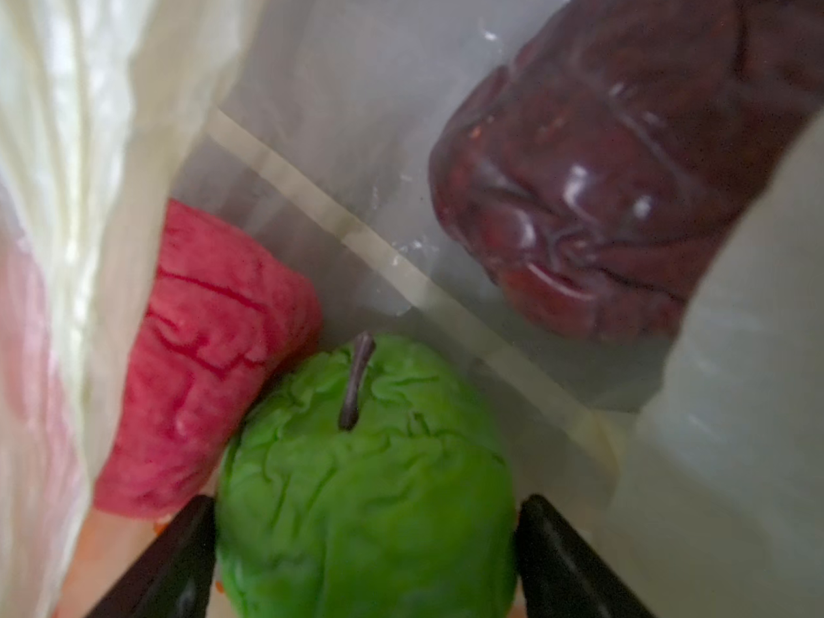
<question>Check whether the green fruit sits less than 8.9 mm away from the jaw tips.</question>
<answer>No</answer>
